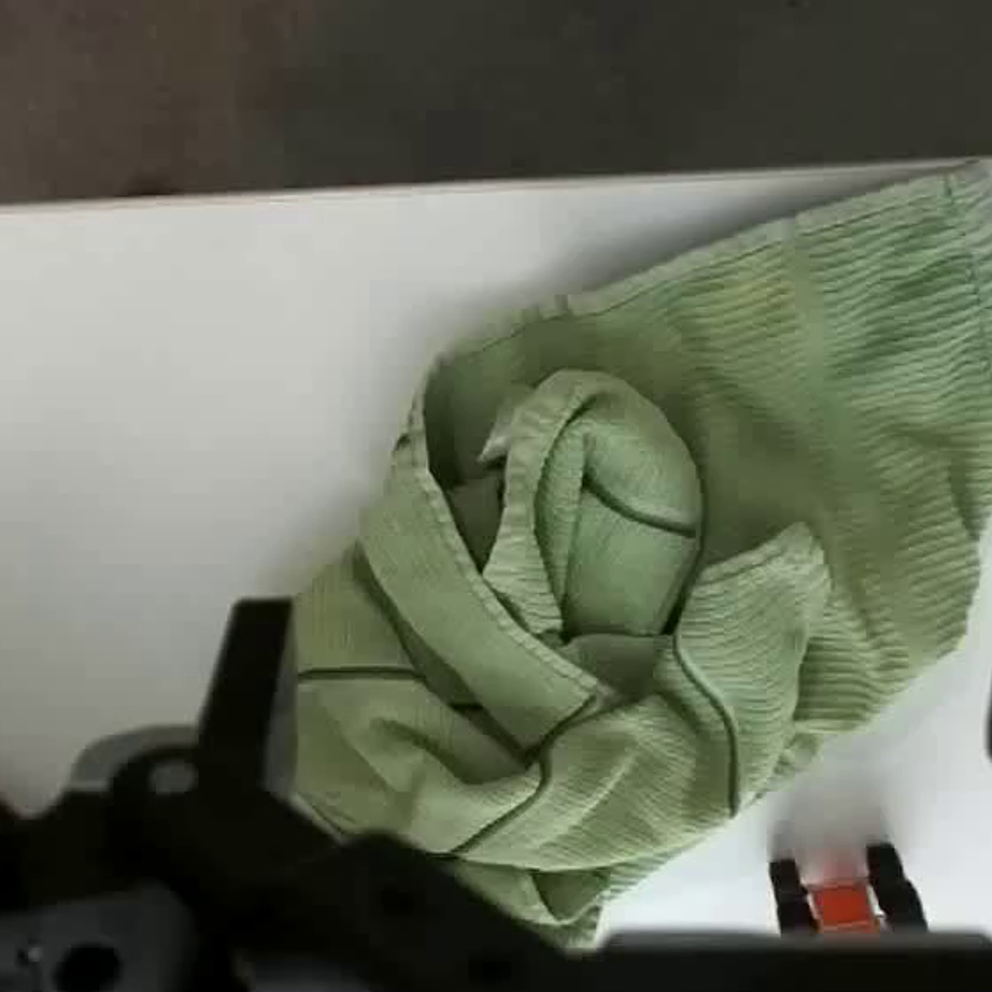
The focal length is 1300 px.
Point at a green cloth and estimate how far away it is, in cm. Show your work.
Location: (646, 588)
Endpoints: (508, 319), (836, 734)
Apparent size = √((836 − 508)² + (734 − 319)²) = 529 px
Real size ≈ 20.2 cm
Distance from the camera = focal length × real size / apparent size = 1300 × 20.2 / 529 = 49.6 cm
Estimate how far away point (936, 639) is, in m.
0.475
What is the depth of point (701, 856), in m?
0.559
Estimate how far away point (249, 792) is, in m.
0.114
